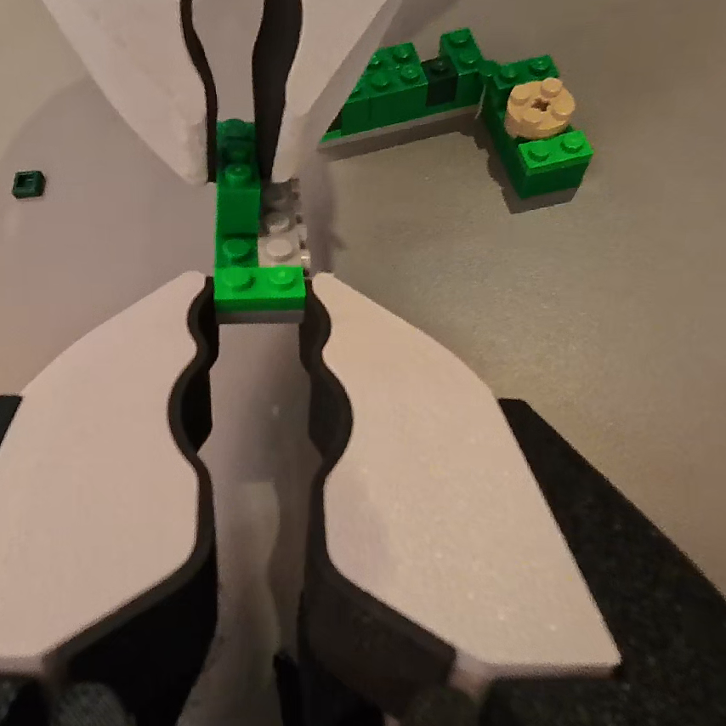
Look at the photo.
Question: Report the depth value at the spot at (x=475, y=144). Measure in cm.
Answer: The spot at (x=475, y=144) sits about 19.6 cm away.

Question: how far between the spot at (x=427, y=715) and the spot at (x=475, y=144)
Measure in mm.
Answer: Around 165 mm, point to point.

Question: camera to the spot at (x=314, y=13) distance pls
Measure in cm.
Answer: Close to 10.1 cm.

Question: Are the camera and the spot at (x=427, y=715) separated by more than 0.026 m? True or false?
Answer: True.

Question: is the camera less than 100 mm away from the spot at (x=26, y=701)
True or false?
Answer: True.

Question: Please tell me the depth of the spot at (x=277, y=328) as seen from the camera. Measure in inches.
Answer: Roughly 6.8 in from the viewpoint.

